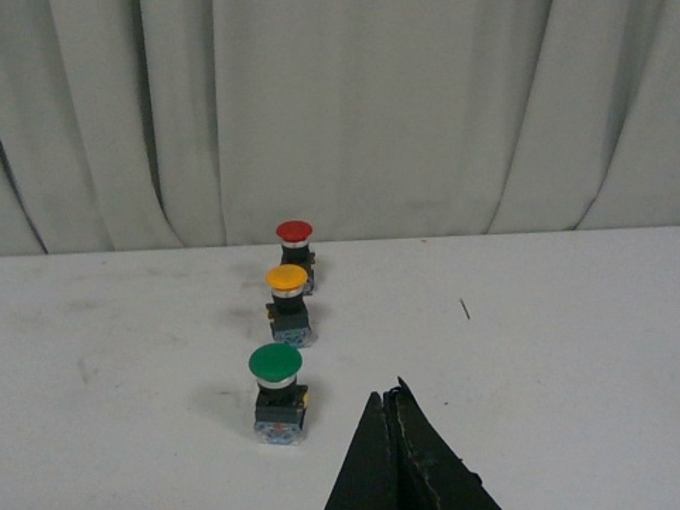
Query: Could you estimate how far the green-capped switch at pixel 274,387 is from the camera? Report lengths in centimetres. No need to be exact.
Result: 39 cm.
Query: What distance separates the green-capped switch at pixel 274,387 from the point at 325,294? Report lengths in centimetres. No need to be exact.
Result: 23 cm.
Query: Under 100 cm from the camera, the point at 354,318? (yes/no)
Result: Yes.
